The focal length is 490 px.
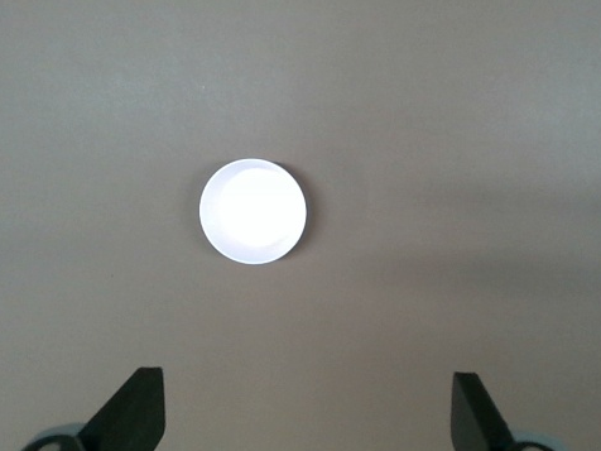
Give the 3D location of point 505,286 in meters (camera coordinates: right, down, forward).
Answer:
(0.253, 0.075, 0.585)

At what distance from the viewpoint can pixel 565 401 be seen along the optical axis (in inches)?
23.67

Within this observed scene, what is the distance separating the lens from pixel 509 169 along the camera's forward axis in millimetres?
564

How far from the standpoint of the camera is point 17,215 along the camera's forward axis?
617 mm

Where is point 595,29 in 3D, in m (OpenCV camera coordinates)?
(0.341, -0.227, 0.532)

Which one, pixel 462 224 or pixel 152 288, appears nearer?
pixel 462 224

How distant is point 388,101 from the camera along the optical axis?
56.3cm

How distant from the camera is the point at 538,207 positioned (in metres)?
0.57

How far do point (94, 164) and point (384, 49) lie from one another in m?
0.37

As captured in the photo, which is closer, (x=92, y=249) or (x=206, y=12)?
(x=206, y=12)

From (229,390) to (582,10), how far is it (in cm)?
62.5

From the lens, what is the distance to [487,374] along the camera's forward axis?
0.60 meters

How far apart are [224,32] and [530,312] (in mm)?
499

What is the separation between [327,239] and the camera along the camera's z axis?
594 mm

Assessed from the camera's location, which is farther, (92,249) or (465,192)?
(92,249)

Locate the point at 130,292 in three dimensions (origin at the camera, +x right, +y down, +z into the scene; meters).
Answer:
(-0.208, 0.082, 0.622)

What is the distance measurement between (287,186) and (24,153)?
12.43 inches

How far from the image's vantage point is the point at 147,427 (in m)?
0.14

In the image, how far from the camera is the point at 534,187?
565 millimetres

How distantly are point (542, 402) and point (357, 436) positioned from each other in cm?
24.0

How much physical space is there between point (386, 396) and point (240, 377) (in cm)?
18.7
